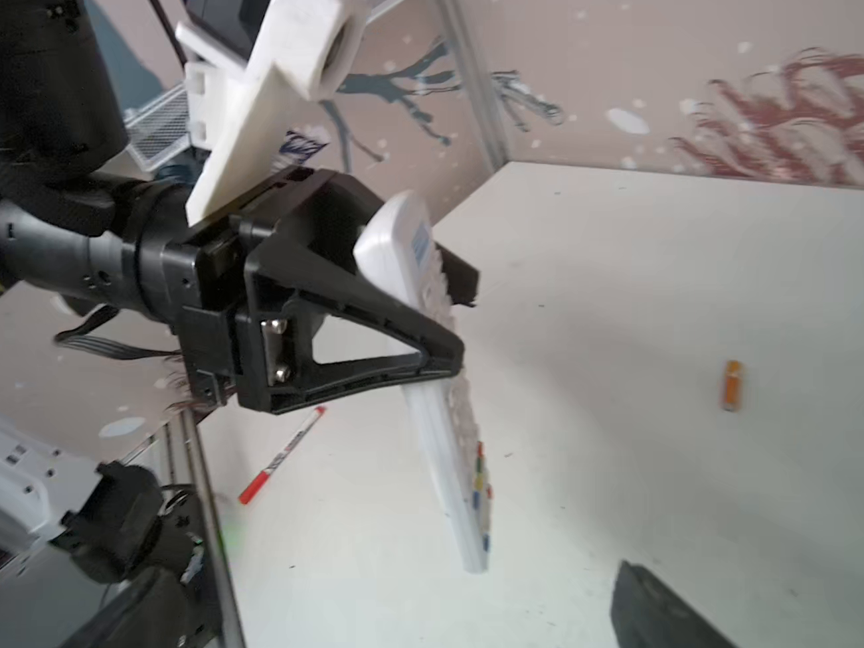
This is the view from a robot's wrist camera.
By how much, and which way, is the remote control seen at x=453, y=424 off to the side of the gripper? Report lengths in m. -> Right: 0.027 metres.
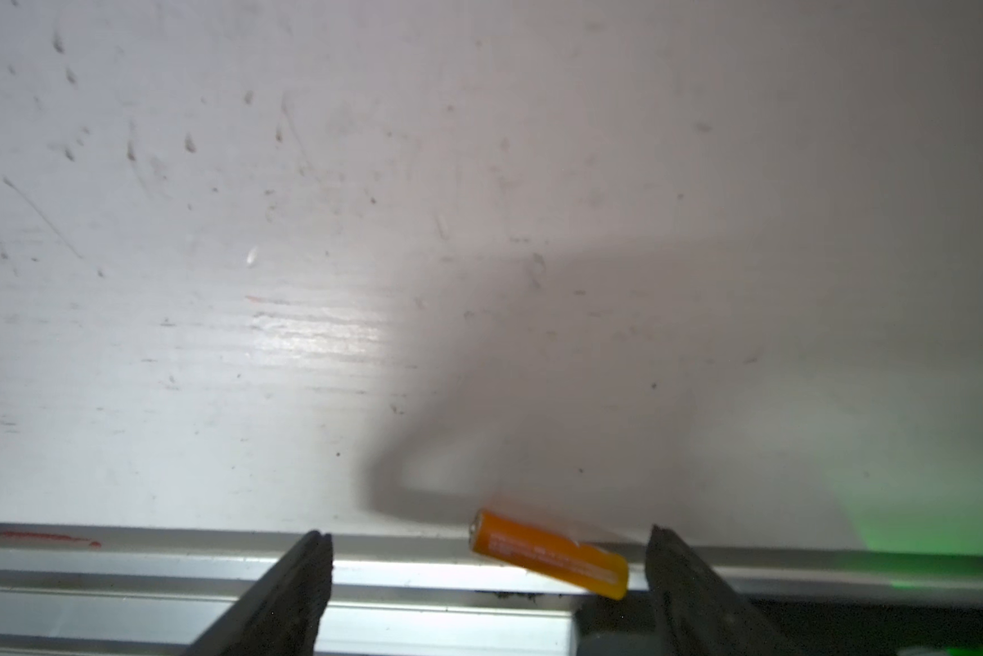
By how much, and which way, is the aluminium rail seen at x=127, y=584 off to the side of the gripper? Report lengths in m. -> Left: 0.119 metres.
